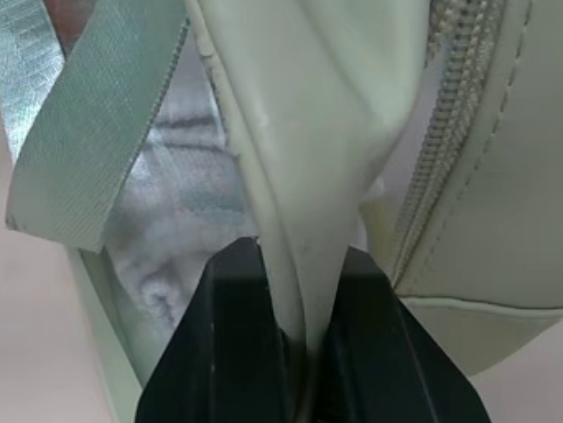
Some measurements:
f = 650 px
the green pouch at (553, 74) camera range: 8.5 centimetres.
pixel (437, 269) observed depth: 10.8 centimetres.
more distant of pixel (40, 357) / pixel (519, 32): Pixel (40, 357).
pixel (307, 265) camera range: 7.0 centimetres.
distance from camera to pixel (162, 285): 17.8 centimetres.
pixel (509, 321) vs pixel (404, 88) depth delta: 5.1 centimetres.
